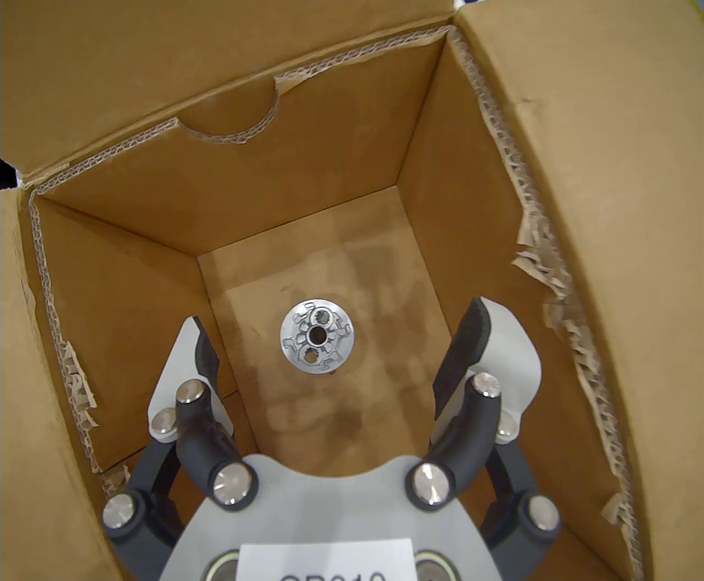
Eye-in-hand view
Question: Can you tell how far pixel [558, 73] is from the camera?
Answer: 10.7 centimetres

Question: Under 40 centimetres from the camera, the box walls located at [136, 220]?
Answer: yes

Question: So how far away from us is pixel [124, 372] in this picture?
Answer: 14.5 centimetres

